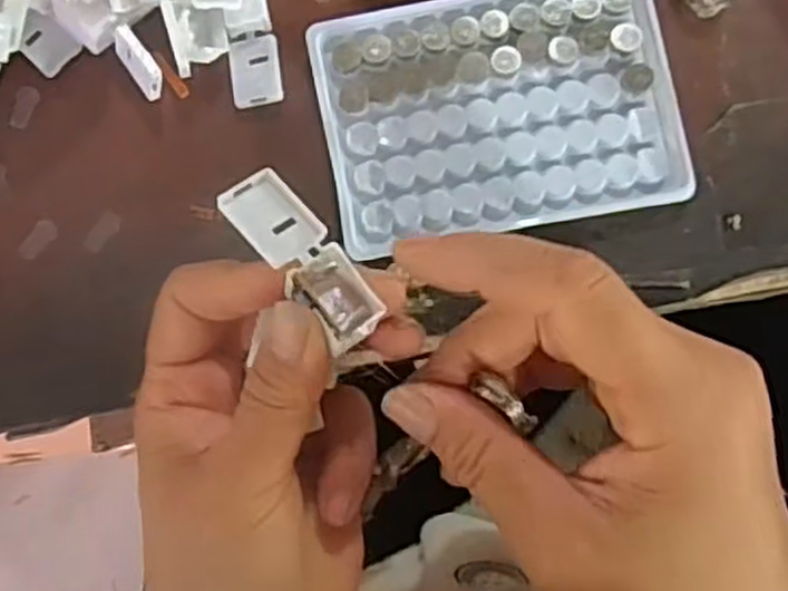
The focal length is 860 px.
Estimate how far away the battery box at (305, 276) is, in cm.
24.3
